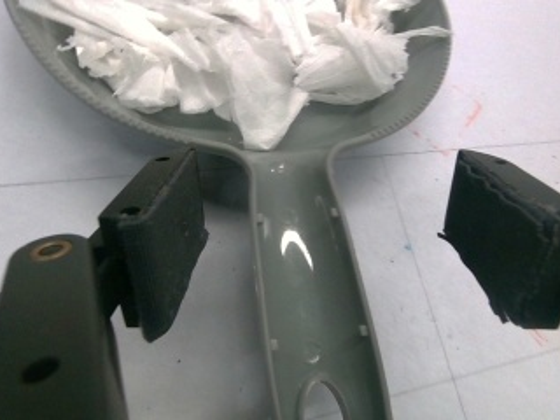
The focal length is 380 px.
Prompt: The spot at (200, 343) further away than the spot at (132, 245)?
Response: yes

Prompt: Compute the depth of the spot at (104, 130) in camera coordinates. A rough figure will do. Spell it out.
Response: one hundred forty-three millimetres

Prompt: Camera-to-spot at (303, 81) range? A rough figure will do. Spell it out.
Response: one hundred thirty-nine millimetres

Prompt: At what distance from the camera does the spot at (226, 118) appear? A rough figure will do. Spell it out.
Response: one hundred thirty-five millimetres

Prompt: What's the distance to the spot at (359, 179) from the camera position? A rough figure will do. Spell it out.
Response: one hundred fifty-five millimetres

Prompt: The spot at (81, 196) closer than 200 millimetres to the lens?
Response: yes

